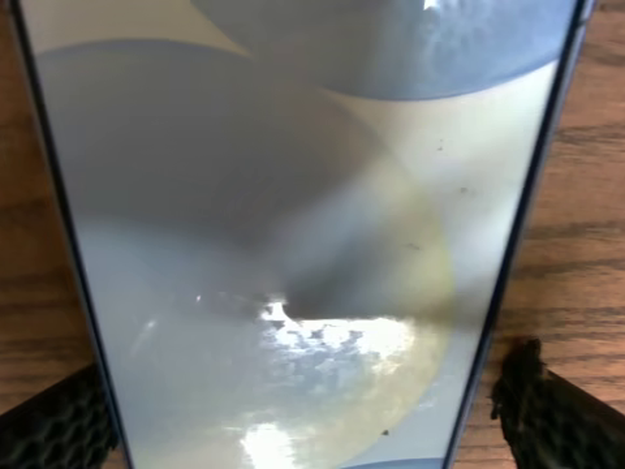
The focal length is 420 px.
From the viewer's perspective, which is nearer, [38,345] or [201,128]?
[201,128]

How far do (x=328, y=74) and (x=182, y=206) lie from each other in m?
0.032

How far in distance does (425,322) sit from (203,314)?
0.142 feet

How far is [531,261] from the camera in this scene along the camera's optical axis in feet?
0.270

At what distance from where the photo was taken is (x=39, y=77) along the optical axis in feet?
0.200

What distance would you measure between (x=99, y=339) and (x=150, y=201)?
0.112ft

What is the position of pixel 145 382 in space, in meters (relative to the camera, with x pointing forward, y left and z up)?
(0.088, 0.035, -0.031)

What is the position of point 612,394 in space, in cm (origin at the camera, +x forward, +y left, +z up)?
(10.0, -7.0, -3.7)

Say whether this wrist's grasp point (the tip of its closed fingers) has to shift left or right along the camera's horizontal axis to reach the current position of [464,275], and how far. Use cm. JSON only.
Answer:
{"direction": "right", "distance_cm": 3.3}

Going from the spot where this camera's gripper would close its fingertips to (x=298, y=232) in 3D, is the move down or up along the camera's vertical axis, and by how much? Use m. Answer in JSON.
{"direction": "up", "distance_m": 0.034}

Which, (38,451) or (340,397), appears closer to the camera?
(38,451)

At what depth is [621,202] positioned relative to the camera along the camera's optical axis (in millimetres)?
77

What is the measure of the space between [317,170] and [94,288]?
47 mm

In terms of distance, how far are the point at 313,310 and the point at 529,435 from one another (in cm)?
4.5

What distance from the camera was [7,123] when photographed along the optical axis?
0.066m

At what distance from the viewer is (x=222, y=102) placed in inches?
2.48

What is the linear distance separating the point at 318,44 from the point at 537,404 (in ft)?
0.231

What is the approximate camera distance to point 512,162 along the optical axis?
0.071 m

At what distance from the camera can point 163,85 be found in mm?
62

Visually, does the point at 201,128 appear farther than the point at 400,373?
No

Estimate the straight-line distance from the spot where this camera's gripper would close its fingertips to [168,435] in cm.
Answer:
3.1

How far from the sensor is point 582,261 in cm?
8.3

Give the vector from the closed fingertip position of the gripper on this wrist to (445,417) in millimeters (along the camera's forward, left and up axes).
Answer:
(3, -36, -8)

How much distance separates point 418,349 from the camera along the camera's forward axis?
0.287 feet

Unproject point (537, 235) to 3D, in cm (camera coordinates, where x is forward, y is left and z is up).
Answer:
(7.9, -4.1, 0.0)
